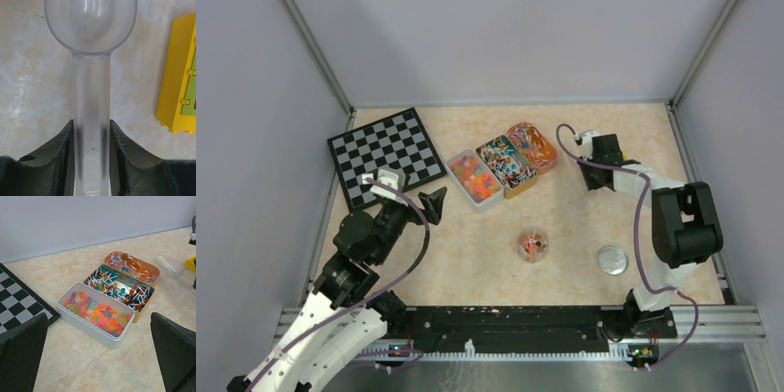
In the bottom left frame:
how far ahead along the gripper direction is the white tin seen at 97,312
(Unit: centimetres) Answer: The white tin seen at 97,312 is 19.9 cm ahead.
